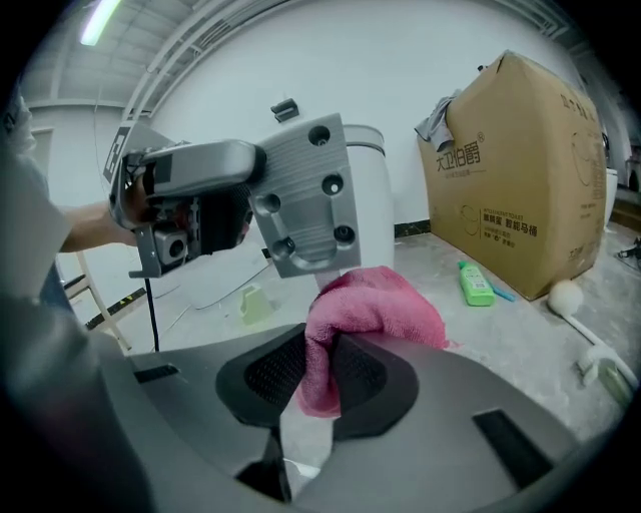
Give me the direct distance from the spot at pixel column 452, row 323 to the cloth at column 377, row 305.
37.5cm
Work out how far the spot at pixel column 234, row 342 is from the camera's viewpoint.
7.0cm
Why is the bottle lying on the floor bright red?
The bottle on the floor is actually green, not red.
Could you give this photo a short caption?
A gripper holds a pink cloth in a white-walled room with a few things scattered on the floor.
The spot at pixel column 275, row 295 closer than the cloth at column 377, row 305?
No
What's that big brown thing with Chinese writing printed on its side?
A cardboard box
